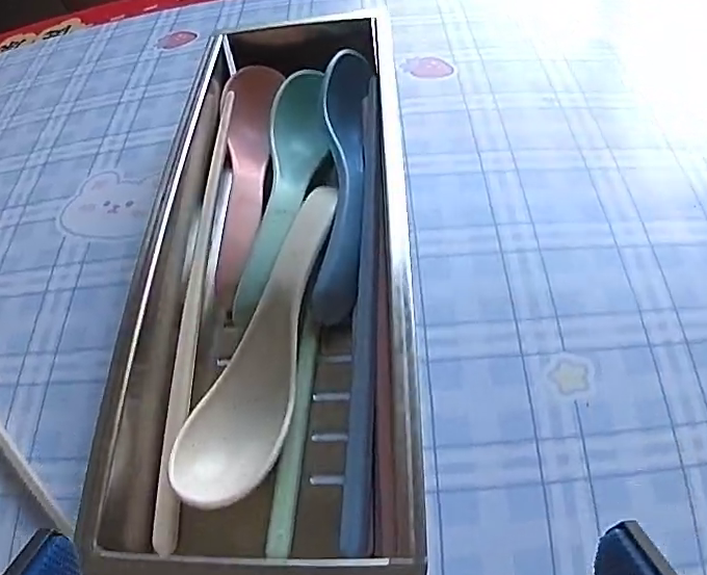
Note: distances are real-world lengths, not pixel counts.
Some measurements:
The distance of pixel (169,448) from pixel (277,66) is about 8.7 in.
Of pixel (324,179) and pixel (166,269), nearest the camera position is pixel (166,269).
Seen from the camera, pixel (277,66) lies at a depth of 13.2 in.
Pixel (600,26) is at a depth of 15.0 in.
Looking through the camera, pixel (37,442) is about 8.9 in away.
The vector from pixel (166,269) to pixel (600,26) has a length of 12.8 in.
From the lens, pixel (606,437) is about 8.0 in away.
